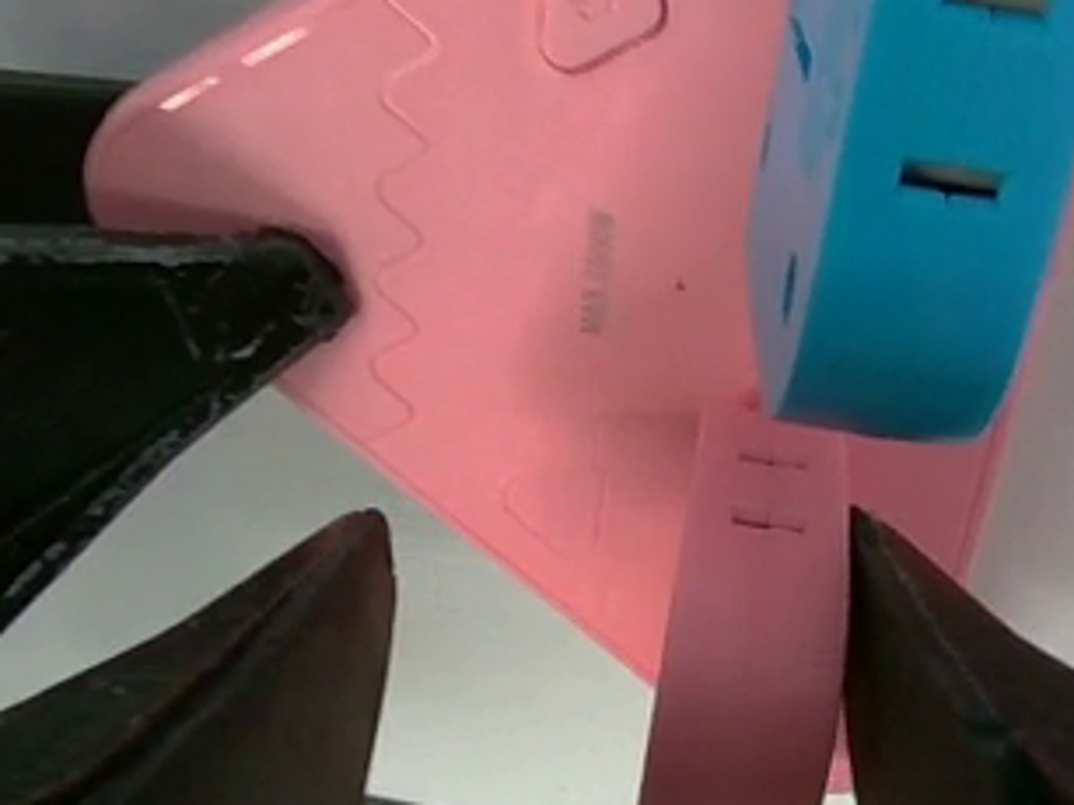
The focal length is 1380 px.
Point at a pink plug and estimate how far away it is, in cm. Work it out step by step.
Pixel: (736, 740)
Endpoints: (647, 740), (830, 768)
Span in the image = sqrt((830 - 647)^2 + (768 - 740)^2) = 185 px
True span ≈ 1.7 cm
Depth = focal length * true span / span in the image = 1380 * 1.7 / 185 = 12.7 cm
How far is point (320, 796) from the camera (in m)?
0.123
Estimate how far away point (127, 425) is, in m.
0.158
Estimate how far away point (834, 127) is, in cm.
11.1
